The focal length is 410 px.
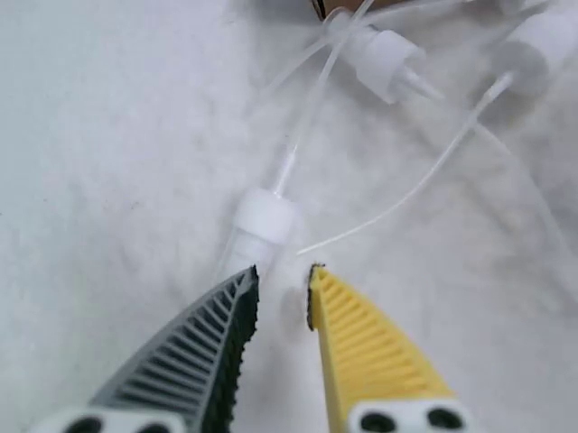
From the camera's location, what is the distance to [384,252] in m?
0.15

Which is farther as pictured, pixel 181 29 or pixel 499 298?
pixel 181 29

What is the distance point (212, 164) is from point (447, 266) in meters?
0.10

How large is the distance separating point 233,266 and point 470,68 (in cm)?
12.0

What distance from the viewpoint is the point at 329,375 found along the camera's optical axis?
9.8cm

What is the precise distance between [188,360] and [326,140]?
0.344ft

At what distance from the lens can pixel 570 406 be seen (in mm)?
126

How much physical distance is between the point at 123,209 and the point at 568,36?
18.6cm

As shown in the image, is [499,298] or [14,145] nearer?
[499,298]

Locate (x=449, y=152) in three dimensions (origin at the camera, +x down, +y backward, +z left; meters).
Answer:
(-0.023, -0.154, -0.063)

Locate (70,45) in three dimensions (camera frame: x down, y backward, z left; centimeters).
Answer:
(-8.4, -20.5, 10.5)

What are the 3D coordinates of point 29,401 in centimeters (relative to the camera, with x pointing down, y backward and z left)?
(7.6, -16.4, 10.1)

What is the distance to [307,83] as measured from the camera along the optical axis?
0.17 meters

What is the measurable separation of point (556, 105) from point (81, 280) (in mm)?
200

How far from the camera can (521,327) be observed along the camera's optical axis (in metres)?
0.14

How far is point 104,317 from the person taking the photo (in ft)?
0.56

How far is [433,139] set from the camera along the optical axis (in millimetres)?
156

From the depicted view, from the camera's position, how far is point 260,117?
176mm

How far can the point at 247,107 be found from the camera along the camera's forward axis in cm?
17.9

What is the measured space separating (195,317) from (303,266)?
59 mm
